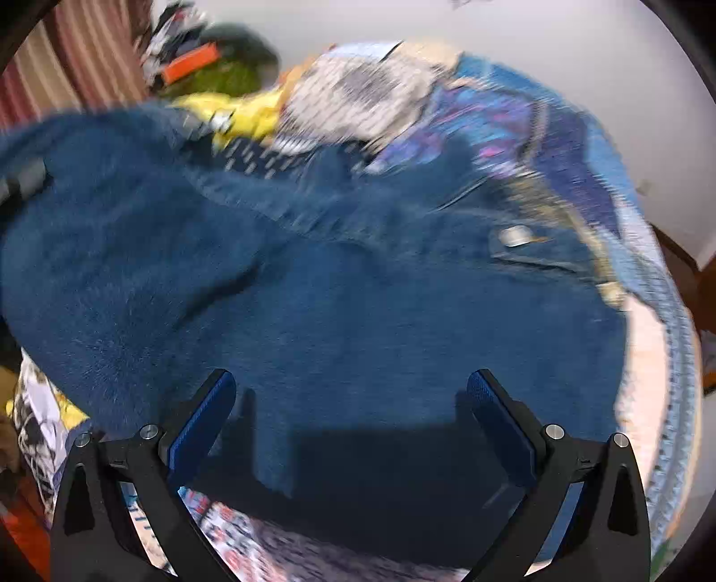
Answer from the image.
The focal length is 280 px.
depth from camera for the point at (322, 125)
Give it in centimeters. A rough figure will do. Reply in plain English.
The point at (322, 125) lies at roughly 39 cm from the camera.
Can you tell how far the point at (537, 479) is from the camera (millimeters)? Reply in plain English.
Seen from the camera, the point at (537, 479) lies at a depth of 49 mm.
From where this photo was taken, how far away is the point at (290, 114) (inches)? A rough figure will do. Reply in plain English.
The distance between the lens and the point at (290, 114) is 15 in.
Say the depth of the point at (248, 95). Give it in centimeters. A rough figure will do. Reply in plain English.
The point at (248, 95) is at a depth of 117 cm.
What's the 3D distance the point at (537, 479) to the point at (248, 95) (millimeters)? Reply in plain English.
From the point at (537, 479) to the point at (248, 95) it is 1735 mm.
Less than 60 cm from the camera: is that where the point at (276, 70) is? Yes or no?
No
